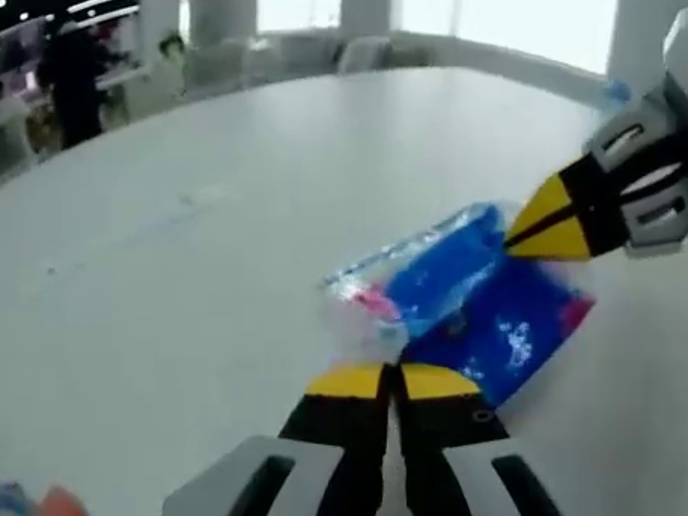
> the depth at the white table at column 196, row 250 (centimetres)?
28.2
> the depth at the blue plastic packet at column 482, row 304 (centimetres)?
15.2
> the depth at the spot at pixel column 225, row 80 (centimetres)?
192.6
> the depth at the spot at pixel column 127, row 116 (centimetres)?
213.1
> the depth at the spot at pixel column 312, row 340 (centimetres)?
21.0
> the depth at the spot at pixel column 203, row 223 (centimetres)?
31.4
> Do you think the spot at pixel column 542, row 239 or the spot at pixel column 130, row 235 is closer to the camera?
spot at pixel column 542, row 239
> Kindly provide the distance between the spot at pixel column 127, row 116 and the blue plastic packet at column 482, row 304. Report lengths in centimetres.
306.8
